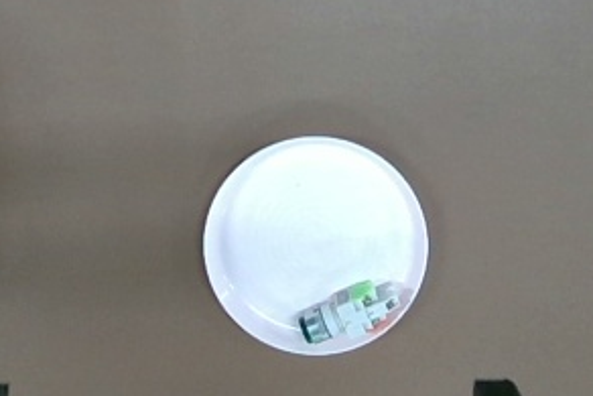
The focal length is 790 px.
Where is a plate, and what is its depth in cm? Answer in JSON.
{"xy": [315, 218], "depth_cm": 65.8}
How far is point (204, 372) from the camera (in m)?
0.679
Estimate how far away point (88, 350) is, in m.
0.680
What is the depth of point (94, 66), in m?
0.656
